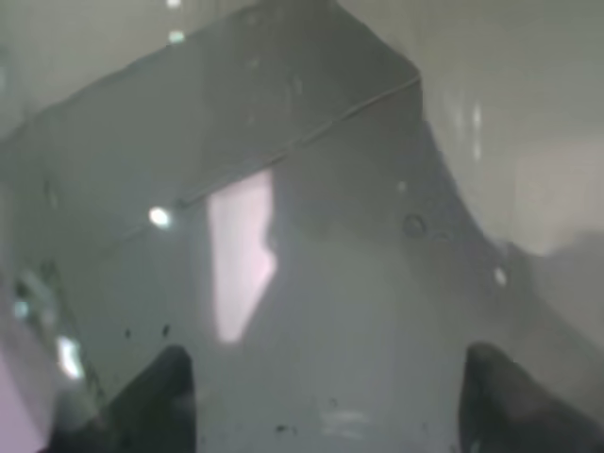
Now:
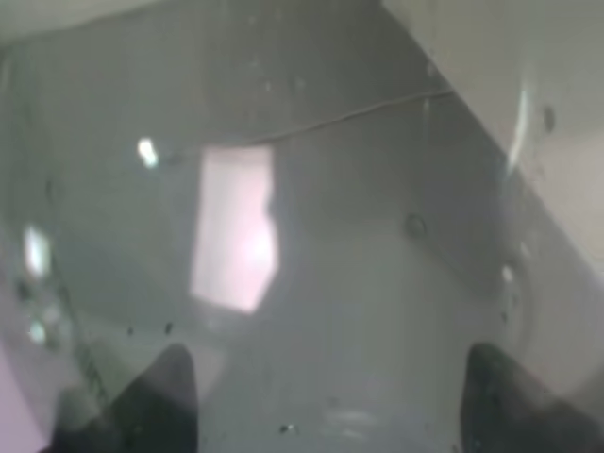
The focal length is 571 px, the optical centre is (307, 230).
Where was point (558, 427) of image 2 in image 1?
on the gripper
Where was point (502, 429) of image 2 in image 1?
on the gripper
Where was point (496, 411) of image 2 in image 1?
on the gripper
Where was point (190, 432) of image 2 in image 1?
on the gripper
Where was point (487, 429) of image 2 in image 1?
on the gripper
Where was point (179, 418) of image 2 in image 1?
on the gripper
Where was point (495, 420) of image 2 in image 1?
on the gripper
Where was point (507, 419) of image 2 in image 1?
on the gripper
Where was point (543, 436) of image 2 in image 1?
on the gripper
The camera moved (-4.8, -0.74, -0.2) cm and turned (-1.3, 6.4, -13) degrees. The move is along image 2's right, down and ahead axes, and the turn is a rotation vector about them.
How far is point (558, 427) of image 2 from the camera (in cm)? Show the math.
Same point in image 1: it moves with the camera, so can't triangulate
Estimated depth ≈ 8.9 cm
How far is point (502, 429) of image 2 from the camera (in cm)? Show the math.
Same point in image 1: it moves with the camera, so can't triangulate
Estimated depth ≈ 9.9 cm
